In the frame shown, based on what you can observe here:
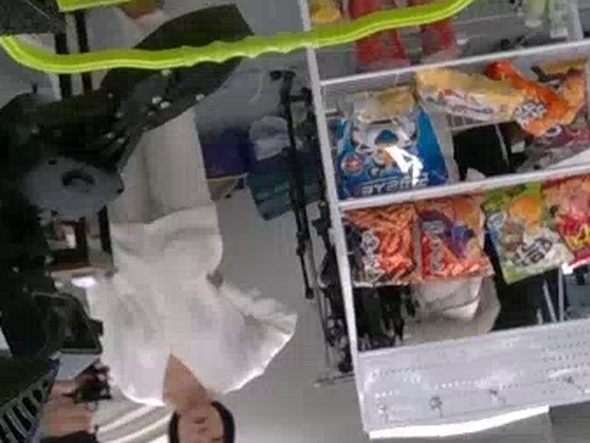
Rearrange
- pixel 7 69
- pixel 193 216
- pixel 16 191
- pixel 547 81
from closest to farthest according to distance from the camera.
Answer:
1. pixel 16 191
2. pixel 547 81
3. pixel 193 216
4. pixel 7 69

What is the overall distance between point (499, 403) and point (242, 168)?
2.794 m

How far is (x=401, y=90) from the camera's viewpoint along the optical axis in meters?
1.597

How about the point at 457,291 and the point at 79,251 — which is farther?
the point at 457,291

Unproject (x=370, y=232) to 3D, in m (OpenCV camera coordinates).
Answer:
(0.179, 0.024, 1.641)

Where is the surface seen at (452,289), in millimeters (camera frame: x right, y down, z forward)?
(749, 323, 3282)

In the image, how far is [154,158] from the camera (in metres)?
2.082

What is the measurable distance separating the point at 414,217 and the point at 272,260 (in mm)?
3064

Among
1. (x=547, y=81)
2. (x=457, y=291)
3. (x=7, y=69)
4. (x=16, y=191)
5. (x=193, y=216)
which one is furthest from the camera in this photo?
(x=457, y=291)

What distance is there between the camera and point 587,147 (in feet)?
5.623

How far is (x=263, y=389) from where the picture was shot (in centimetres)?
415.6

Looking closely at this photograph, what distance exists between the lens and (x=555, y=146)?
5.583 ft

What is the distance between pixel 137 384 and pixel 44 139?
180.9cm

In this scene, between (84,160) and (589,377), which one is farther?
(589,377)

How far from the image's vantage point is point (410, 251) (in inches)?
64.98

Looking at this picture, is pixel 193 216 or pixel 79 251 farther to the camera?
pixel 193 216

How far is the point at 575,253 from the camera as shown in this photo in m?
1.654

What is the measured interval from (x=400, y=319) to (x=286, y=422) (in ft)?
3.881

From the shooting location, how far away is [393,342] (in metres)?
3.354

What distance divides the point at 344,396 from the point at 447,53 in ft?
9.609

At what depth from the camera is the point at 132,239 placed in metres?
2.030

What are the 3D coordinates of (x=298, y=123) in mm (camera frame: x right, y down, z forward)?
(20, -537, 3745)

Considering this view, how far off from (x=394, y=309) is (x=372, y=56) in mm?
1940
